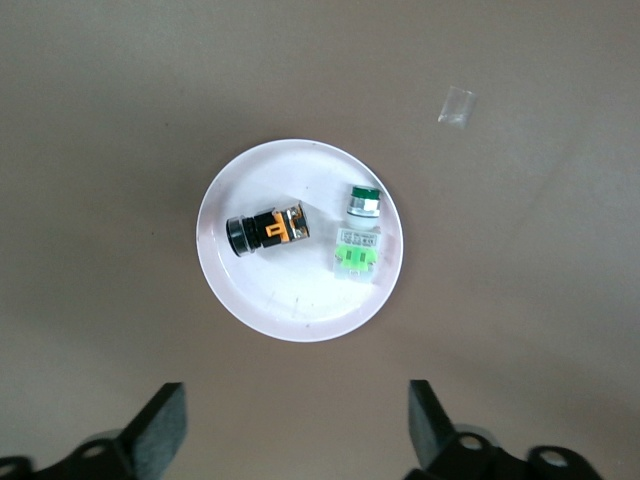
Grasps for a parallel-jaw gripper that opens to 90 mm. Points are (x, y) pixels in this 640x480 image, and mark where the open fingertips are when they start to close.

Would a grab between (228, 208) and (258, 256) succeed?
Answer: Yes

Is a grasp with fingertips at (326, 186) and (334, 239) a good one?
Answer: No

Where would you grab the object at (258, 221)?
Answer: [[265, 197], [282, 250]]

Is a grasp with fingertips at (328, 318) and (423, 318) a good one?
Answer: No

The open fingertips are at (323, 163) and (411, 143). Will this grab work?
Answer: No

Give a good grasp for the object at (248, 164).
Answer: [[321, 260], [391, 307]]

